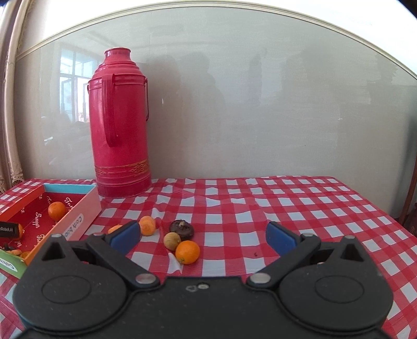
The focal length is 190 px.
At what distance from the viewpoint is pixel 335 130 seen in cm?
52.9

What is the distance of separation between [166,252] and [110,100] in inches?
12.09

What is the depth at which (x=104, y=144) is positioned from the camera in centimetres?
38.8

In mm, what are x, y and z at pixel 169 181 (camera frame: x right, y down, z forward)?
(-95, 13, 530)

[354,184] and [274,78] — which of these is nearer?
[274,78]

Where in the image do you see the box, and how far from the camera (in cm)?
(77, 219), 27.0 cm

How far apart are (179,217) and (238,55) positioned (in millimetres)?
457

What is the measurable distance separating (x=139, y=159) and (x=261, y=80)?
0.397 m

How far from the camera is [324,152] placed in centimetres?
55.3

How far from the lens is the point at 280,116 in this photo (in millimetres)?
522

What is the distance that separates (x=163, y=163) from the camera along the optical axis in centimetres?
56.5

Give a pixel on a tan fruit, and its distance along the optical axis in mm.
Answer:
(171, 240), 263 mm

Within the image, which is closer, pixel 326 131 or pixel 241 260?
pixel 241 260

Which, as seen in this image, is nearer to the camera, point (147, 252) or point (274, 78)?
point (147, 252)

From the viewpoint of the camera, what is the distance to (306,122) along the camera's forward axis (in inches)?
20.66

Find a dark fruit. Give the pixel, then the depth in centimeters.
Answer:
(181, 229), 28.9 centimeters

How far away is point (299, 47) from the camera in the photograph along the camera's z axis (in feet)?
1.467

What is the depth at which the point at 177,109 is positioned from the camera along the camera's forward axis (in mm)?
517

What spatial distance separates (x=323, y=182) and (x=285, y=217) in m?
0.270

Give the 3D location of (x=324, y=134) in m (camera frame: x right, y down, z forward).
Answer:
(0.394, -0.139, 0.534)
